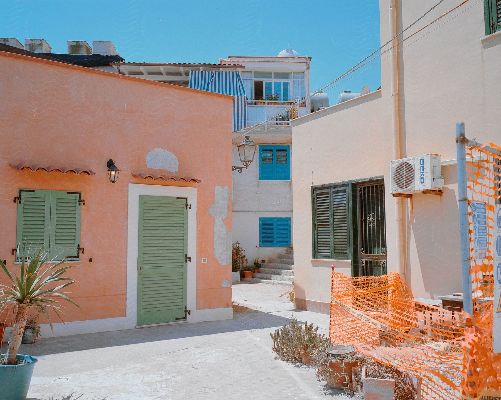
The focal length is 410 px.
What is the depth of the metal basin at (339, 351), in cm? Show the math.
Opposite edges: (325, 351), (354, 351)
True size ~ 33.9 cm
Size in the image = 354 - 325 = 29 px
Depth = focal length * true size / size in the image = 410 * 33.9 / 29 = 479.3 cm
